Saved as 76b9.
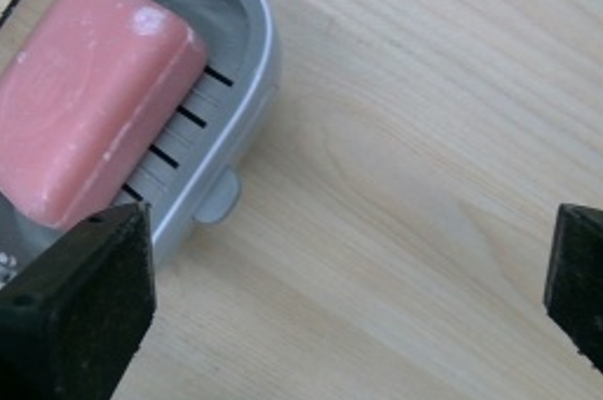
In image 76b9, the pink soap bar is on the left.
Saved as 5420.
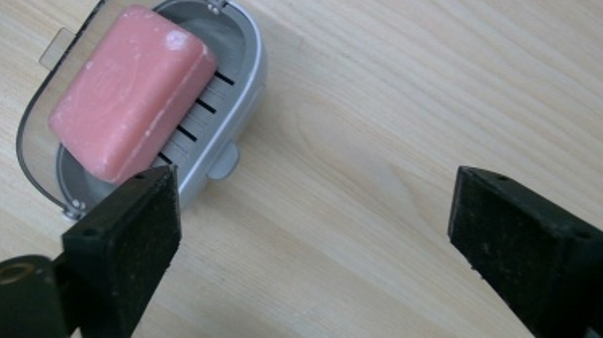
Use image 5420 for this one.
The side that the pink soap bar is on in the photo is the left.
